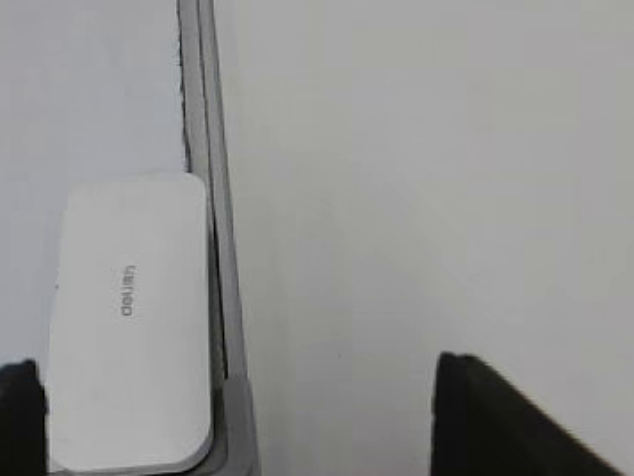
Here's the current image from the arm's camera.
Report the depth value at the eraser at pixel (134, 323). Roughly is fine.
Roughly 321 mm from the viewpoint.
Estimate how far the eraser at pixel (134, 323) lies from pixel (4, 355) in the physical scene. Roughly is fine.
Straight line: 69 mm.
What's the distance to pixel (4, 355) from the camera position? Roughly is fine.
The depth is 351 mm.
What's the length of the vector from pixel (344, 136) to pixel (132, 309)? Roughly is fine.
Around 148 mm, point to point.
